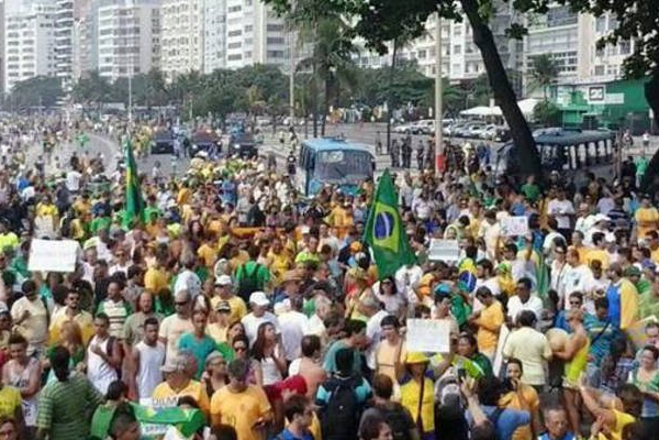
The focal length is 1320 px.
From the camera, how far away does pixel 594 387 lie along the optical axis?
10685 mm

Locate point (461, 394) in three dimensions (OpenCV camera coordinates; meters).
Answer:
(0.94, 1.23, 9.38)

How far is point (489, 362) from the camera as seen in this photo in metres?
10.5

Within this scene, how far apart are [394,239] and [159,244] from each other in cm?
288

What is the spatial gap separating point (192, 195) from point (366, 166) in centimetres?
847

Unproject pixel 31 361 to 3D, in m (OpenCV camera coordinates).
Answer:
(-2.21, 1.05, 9.78)

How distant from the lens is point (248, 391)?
8.61 m

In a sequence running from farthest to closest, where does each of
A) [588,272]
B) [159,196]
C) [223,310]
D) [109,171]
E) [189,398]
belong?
[109,171] > [159,196] > [588,272] > [223,310] > [189,398]

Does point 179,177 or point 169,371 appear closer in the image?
point 169,371

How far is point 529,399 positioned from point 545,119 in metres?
68.3

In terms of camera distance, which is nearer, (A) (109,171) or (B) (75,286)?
(B) (75,286)

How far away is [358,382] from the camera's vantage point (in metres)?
9.15

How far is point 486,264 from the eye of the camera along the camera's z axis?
13.5m

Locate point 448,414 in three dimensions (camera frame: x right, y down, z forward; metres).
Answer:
(0.85, 1.39, 9.50)

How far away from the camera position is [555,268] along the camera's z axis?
48.5 ft

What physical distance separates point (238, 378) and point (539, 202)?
47.9ft

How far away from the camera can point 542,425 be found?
10065mm

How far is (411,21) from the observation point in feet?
91.8

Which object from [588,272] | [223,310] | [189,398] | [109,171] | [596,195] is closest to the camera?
[189,398]

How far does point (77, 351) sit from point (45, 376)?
1.14 metres

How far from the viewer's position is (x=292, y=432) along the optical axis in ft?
25.9

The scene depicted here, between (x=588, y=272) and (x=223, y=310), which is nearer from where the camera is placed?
(x=223, y=310)

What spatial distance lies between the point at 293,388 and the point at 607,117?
214ft
